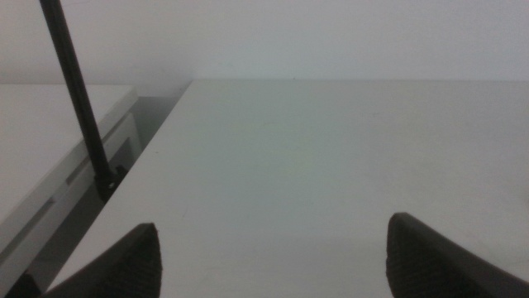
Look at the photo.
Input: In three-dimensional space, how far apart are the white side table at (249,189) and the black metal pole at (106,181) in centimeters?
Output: Approx. 22.6 centimetres.
